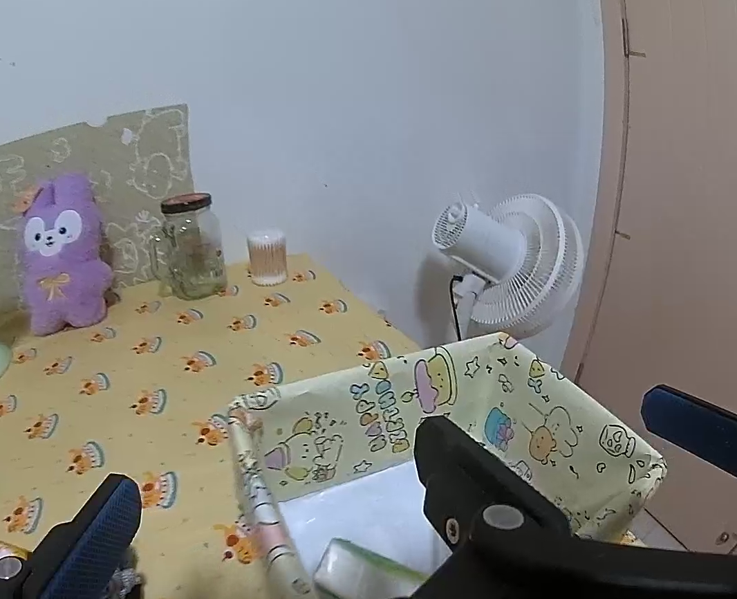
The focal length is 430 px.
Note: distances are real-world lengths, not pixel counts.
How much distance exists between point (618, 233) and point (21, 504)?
131.5 centimetres

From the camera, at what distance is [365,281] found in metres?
0.848

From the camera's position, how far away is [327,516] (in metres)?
0.243

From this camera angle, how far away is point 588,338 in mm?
1194

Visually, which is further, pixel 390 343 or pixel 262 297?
pixel 262 297

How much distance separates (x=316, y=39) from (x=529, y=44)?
0.537 meters

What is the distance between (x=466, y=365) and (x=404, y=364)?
0.169 ft

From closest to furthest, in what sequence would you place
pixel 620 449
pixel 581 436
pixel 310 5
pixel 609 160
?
1. pixel 620 449
2. pixel 581 436
3. pixel 310 5
4. pixel 609 160

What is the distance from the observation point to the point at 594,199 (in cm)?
111.2

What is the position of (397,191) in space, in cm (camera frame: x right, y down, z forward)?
(5.8, -20.8, 80.8)

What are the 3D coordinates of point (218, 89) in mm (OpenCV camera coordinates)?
(-218, -335, 578)

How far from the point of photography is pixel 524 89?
86.7 cm

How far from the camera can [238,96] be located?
1.960ft

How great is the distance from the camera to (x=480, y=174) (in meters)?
0.895

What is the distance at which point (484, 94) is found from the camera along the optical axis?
2.697 ft

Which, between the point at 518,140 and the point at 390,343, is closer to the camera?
the point at 390,343

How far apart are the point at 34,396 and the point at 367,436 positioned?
367 mm

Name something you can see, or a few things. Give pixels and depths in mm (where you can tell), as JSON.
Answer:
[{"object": "white fan", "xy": [516, 261], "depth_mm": 743}, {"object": "glass jar", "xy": [190, 247]}, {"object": "yellow cartoon-print fabric box", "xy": [619, 427], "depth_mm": 205}, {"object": "purple plush bunny", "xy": [63, 255], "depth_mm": 455}, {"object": "cotton-swab tub", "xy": [267, 259], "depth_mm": 600}]
